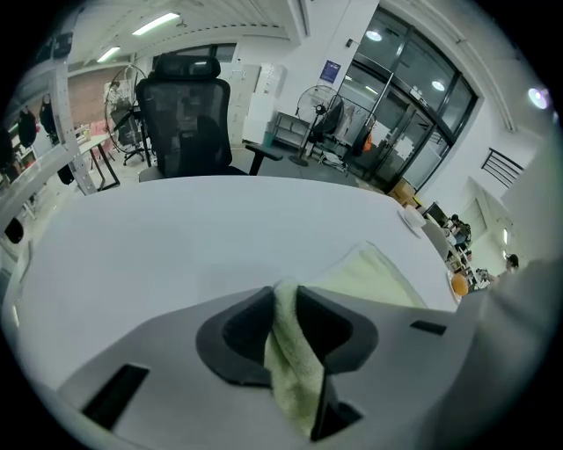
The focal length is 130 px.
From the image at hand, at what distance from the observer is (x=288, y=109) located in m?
2.15

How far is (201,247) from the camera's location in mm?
136

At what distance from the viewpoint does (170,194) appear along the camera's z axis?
0.548ft

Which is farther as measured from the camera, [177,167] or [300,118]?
[300,118]

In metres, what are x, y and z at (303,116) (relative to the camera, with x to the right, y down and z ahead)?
(0.431, -2.167, 2.201)

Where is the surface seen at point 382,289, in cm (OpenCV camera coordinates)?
(14.5, 9.5, 15.3)

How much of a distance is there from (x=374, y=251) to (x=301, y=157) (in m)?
2.66

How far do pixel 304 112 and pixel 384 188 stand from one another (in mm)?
2826

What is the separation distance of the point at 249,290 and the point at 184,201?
156 mm

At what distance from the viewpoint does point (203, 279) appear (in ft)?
0.38

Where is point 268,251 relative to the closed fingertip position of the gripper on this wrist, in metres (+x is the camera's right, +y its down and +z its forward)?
(-0.024, -0.019, 0.050)

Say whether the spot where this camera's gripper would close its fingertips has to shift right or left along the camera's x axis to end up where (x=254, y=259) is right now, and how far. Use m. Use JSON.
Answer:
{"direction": "left", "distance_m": 0.039}

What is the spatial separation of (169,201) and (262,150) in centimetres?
61.8

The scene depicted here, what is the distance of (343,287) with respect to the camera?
0.15 metres

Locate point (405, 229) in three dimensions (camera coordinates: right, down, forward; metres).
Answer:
(0.405, 0.018, 0.341)

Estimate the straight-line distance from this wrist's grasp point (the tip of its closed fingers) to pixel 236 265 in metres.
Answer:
0.06

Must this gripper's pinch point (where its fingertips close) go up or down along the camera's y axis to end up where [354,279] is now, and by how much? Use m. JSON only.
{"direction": "down", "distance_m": 0.025}

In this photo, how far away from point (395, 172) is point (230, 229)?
422.1 centimetres

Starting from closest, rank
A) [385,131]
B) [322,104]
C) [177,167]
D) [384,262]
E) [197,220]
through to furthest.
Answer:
1. [197,220]
2. [384,262]
3. [177,167]
4. [322,104]
5. [385,131]

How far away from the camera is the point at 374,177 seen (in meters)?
2.98

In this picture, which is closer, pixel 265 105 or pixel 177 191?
pixel 177 191

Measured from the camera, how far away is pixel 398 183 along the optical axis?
2.72 meters

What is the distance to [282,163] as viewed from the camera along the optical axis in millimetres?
2173

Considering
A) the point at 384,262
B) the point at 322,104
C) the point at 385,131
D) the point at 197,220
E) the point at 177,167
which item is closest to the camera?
the point at 197,220

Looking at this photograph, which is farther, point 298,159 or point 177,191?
point 298,159

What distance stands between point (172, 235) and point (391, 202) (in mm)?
675

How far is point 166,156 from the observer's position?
0.49m
